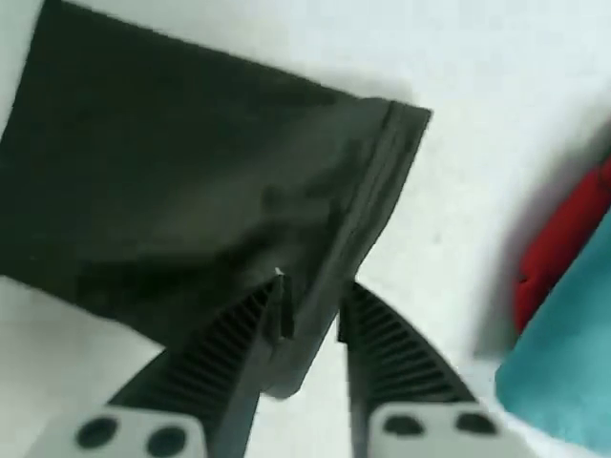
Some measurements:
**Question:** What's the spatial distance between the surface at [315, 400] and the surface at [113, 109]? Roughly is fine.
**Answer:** 18 cm.

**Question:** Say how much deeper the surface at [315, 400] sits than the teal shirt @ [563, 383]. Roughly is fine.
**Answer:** 4 cm.

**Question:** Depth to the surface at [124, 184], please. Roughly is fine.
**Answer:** 20 cm.

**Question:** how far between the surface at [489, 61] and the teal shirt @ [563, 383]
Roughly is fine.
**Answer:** 14 cm.

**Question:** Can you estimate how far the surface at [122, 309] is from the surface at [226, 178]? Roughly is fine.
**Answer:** 9 cm.

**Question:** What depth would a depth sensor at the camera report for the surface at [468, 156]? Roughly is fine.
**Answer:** 20 cm.

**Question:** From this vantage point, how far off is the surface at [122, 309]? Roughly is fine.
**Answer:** 22 cm.

